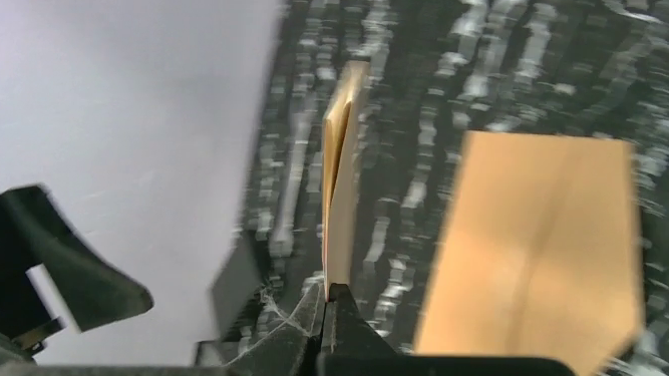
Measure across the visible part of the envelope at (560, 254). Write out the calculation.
Actual size ≈ 15.4 cm
Edge pixels: (441, 233), (640, 269)
Size in the image = √((640 − 441)² + (269 − 233)²) = 202 px
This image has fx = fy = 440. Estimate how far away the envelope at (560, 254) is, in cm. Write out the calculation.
Distance from the camera = focal length × actual size ÷ size in the image = 440 × 15.4 ÷ 202 = 33.5 cm
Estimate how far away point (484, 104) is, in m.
0.367
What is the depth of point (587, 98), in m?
0.301
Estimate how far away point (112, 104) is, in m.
0.619
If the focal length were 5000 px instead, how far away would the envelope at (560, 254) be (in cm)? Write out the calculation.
Distance from the camera = focal length × actual size ÷ size in the image = 5000 × 15.4 ÷ 202 = 381.2 cm
